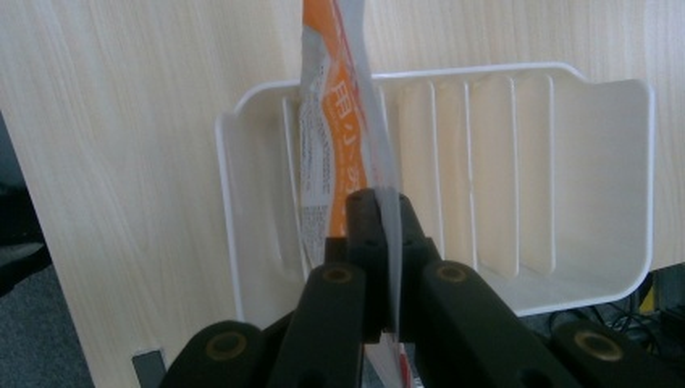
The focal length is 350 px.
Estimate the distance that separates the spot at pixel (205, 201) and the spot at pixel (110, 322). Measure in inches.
4.5 inches
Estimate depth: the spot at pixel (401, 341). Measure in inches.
3.0 inches
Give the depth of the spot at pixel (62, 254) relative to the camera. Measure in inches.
9.7 inches
